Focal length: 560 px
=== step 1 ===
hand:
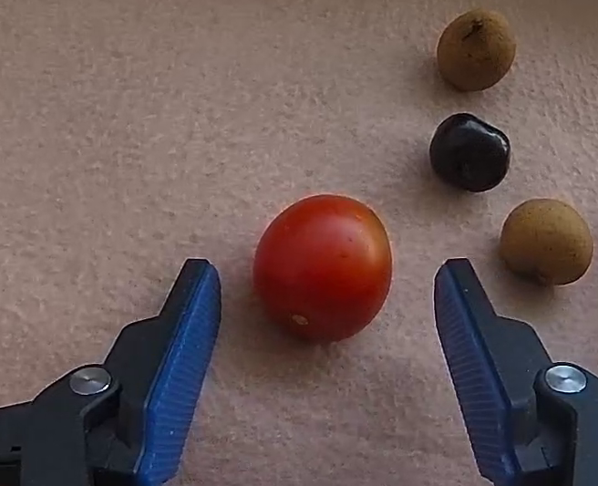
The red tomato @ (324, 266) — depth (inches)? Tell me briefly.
Close to 4.4 inches.
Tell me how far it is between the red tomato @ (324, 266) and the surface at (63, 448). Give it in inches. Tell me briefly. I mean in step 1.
Straight line: 2.5 inches.
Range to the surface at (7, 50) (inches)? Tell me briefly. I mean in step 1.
About 5.6 inches.
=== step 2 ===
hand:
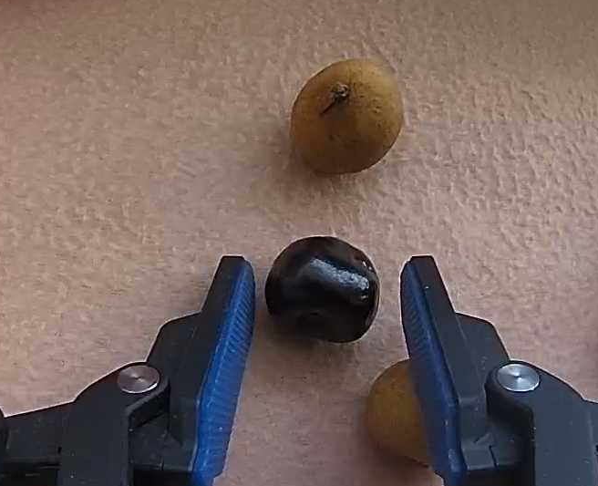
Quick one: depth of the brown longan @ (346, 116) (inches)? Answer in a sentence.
It's about 4.9 inches away.
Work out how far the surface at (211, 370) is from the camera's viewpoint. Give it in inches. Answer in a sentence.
Its depth is about 3.4 inches.
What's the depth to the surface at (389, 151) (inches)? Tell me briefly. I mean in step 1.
Roughly 6.5 inches.
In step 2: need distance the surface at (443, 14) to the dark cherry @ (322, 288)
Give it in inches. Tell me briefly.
Straight line: 4.6 inches.
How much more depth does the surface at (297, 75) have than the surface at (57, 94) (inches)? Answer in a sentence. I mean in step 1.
That's about 1.1 inches.
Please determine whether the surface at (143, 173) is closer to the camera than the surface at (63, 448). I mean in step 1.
no
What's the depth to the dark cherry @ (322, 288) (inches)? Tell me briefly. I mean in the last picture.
Looks like 4.6 inches.
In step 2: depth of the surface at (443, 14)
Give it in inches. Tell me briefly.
About 7.0 inches.
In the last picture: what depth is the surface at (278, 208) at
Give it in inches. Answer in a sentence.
The depth is 5.4 inches.
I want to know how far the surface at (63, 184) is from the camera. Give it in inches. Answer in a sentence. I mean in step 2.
The camera is 4.8 inches from the surface at (63, 184).
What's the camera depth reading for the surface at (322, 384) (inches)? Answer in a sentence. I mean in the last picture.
That's 4.9 inches.
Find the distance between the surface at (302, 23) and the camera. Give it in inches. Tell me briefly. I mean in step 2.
Roughly 6.2 inches.
